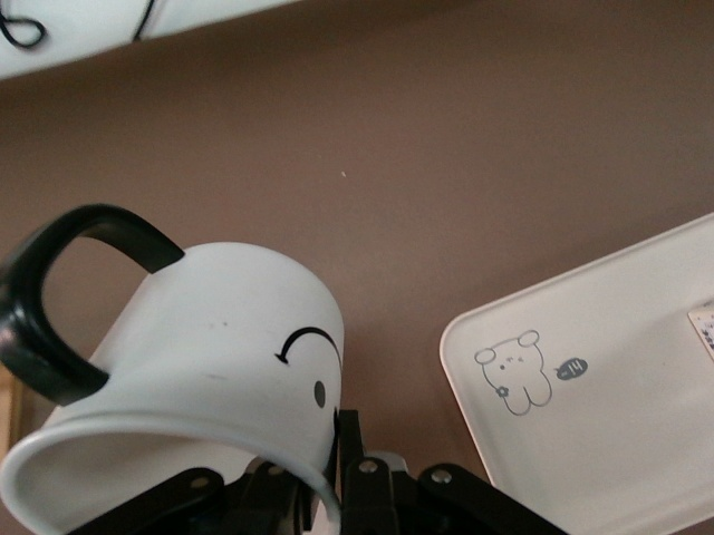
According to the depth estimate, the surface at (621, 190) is 39.5 cm from the camera.
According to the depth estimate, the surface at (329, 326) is 16.0 cm from the camera.
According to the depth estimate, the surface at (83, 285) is 40.2 cm from the camera.
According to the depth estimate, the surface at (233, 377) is 11.6 cm from the camera.
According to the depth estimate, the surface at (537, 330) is 37.6 cm from the camera.
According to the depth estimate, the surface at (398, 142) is 41.1 cm from the camera.
